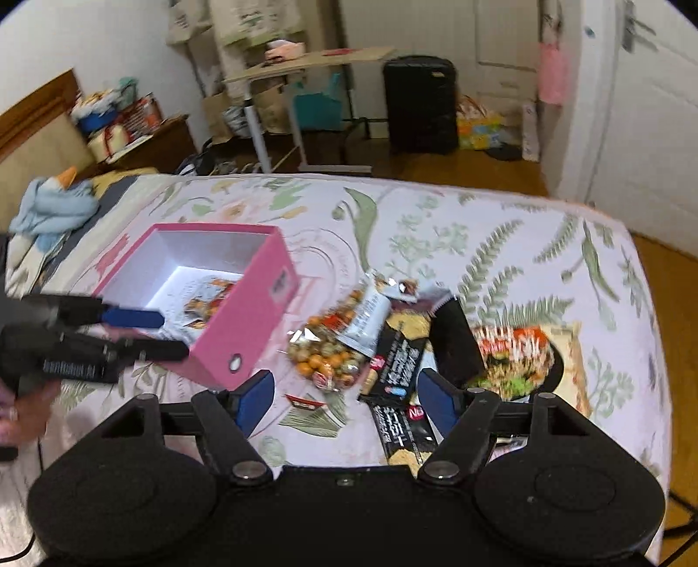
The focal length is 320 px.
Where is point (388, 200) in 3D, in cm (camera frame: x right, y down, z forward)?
(8.5, -19.9, 60.8)

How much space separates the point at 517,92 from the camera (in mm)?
1332

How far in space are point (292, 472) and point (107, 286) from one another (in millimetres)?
550

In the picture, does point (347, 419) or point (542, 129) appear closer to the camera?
point (347, 419)

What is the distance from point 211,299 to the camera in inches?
18.62

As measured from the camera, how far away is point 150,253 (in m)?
0.52

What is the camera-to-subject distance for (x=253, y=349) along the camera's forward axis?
0.41 m

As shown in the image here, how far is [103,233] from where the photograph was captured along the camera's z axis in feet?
2.59

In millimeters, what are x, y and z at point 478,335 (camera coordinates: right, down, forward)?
(147, 35, 336)

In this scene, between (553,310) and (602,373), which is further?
(553,310)

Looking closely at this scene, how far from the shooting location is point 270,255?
410 mm

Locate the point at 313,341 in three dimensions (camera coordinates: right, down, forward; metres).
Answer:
(-0.038, 0.047, 0.394)

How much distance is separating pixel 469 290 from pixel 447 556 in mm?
433

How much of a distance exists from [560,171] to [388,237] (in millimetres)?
1122

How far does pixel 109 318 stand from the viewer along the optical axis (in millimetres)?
217

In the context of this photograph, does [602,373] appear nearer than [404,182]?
Yes

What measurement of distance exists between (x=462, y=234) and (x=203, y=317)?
433mm

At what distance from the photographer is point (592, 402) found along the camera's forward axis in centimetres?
29.4

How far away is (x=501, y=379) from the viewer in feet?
0.99

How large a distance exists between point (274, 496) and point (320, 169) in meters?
1.62

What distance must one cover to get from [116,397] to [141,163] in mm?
1173

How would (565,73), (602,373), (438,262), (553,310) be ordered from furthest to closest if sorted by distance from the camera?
1. (565,73)
2. (438,262)
3. (553,310)
4. (602,373)

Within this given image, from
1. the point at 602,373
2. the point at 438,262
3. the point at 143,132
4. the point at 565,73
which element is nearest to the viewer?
the point at 602,373
